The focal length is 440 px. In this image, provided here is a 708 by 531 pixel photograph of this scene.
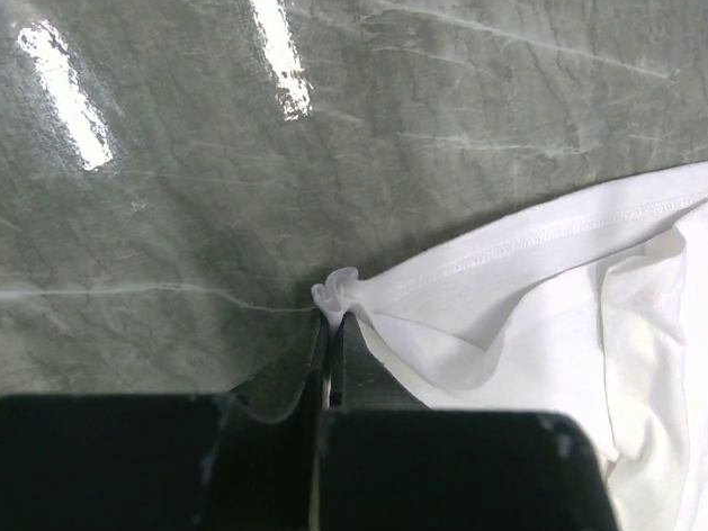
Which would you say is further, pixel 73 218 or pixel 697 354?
pixel 697 354

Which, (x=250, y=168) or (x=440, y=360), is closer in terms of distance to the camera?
(x=250, y=168)

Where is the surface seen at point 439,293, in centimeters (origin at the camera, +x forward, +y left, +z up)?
(17.6, -3.4, -1.1)

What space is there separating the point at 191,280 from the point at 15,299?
0.051 m

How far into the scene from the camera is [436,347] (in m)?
0.183

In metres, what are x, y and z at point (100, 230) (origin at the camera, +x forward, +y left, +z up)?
(0.132, 0.076, 0.011)

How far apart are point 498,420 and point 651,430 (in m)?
0.258

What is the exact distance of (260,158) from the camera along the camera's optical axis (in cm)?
13.9

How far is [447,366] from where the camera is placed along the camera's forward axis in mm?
187

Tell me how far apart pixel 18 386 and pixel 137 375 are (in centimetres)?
3.5

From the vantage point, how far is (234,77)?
0.128m

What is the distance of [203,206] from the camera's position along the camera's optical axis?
0.455 feet

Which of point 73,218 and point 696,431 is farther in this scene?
point 696,431

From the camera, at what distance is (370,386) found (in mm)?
84

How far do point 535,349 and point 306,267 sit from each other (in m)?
0.115

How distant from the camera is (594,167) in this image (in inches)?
7.11

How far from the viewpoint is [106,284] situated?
0.452 ft

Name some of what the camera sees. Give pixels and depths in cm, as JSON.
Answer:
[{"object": "white shirt", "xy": [536, 276], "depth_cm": 18.8}]
